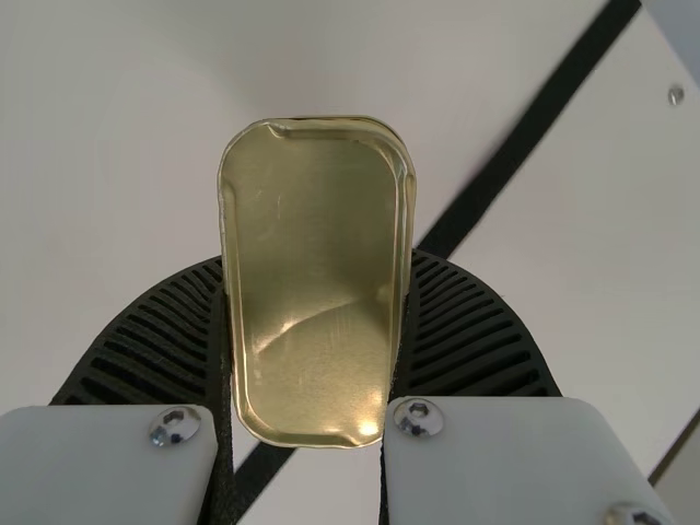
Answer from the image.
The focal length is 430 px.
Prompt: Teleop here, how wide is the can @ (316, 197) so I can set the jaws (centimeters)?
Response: 4.5

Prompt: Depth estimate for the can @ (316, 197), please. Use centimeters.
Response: 10.0

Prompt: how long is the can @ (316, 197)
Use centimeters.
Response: 8.3

